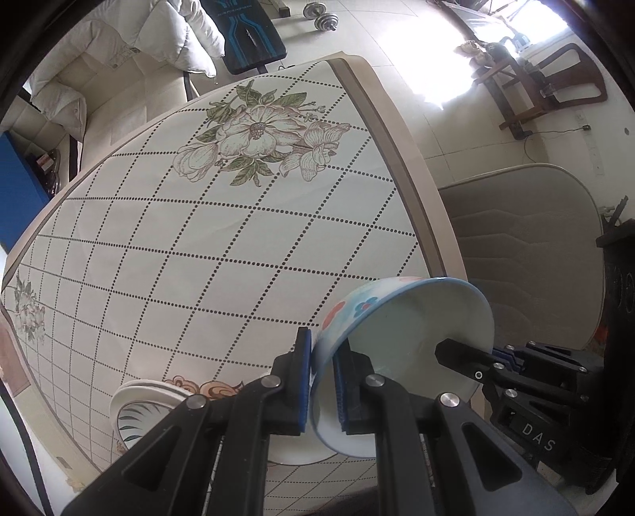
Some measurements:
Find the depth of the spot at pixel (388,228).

~10.4 inches.

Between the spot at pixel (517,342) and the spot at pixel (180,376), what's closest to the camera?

The spot at pixel (180,376).

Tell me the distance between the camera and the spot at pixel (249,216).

~9.5 inches.

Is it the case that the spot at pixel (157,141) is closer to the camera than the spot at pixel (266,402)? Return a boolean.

False

